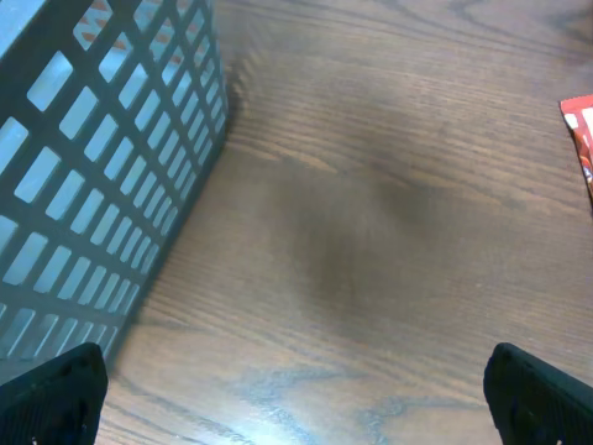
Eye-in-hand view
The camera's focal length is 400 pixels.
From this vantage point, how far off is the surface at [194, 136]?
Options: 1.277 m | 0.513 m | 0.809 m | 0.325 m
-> 0.325 m
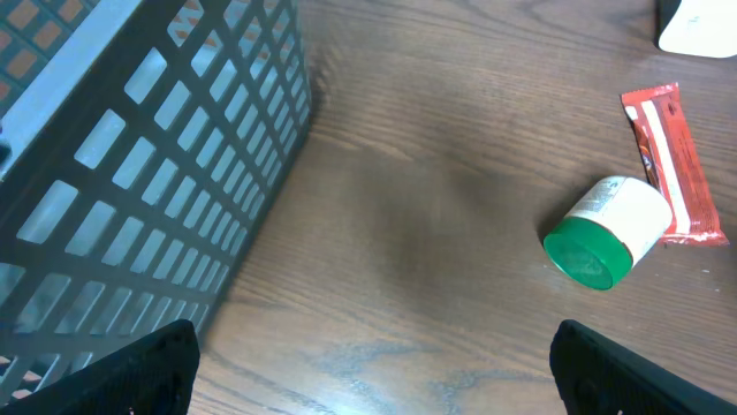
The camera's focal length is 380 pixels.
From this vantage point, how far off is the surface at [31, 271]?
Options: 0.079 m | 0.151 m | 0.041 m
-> 0.151 m
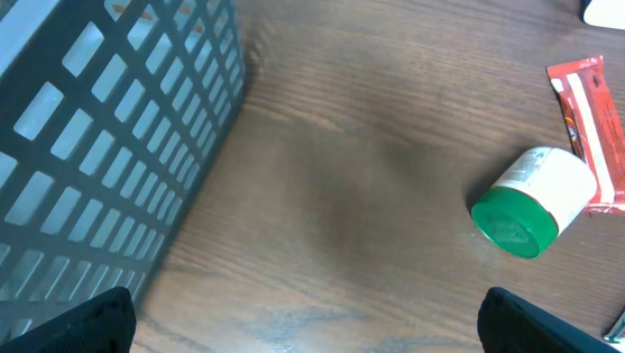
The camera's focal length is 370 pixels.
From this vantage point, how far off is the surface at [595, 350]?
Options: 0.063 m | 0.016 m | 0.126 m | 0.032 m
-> 0.063 m
